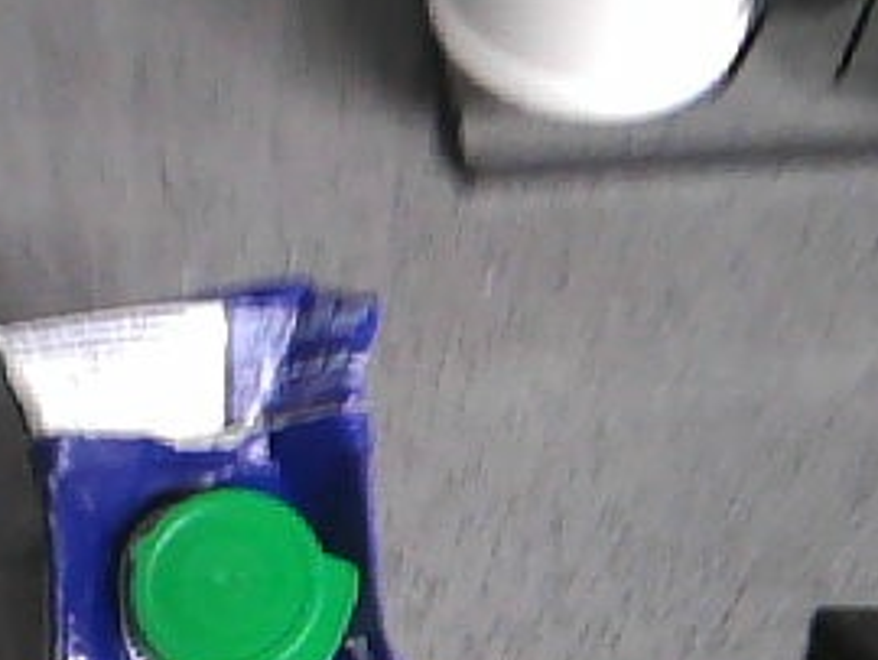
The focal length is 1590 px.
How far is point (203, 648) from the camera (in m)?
0.25
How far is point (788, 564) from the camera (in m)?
0.47
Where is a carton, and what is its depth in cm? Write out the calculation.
Location: (216, 603)
Edge pixels: (51, 613), (378, 585)
Span in pixels = √((378 - 51)² + (613 - 585)²) = 328 px
Actual span ≈ 5.2 cm
Distance = focal length × actual span / span in pixels = 1590 × 5.2 / 328 = 25.2 cm
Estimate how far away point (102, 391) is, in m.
0.26
